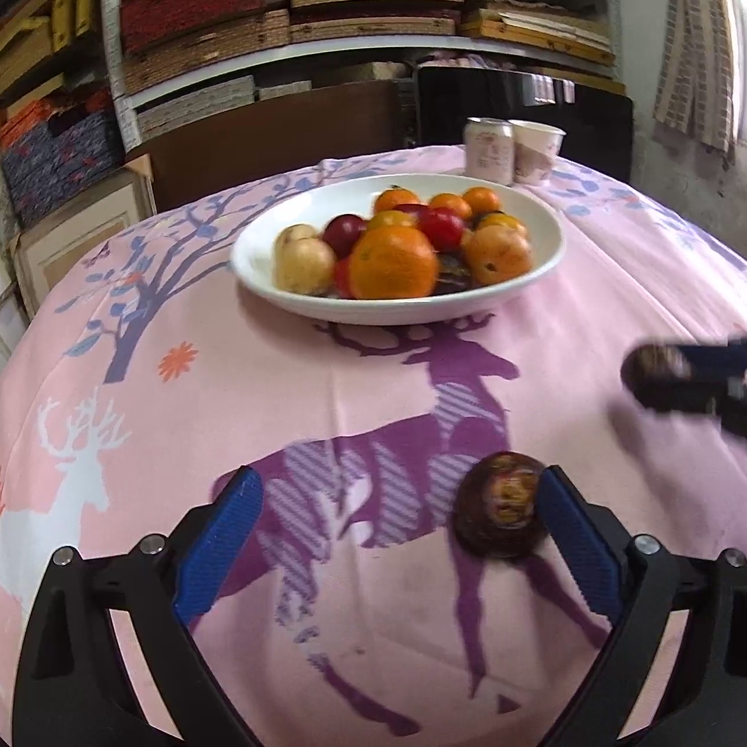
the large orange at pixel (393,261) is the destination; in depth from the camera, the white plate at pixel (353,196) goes closer
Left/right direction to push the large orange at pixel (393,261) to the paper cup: right.
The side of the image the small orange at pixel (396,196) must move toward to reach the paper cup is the right.
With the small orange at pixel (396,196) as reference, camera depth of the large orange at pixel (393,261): closer.
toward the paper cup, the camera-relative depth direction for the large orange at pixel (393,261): farther
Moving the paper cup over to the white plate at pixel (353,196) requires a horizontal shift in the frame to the left.
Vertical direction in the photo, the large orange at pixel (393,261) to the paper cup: up.
